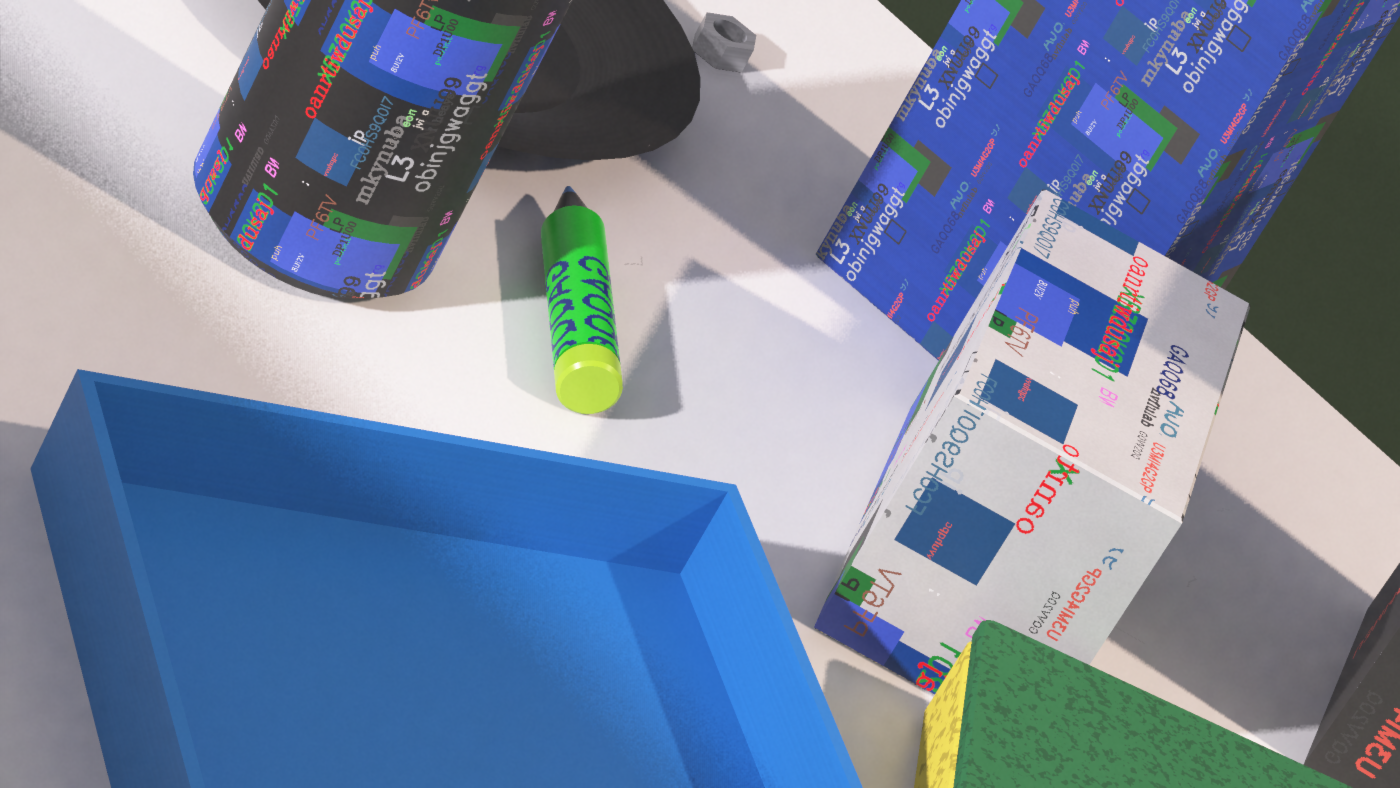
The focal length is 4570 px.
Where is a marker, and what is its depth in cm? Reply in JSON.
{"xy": [580, 307], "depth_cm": 115.3}
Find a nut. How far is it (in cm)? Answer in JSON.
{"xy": [724, 42], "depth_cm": 131.1}
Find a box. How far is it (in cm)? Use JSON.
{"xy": [1041, 452], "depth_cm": 107.8}
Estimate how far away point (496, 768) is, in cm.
101.4
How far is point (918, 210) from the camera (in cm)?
123.4
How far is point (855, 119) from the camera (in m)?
1.33
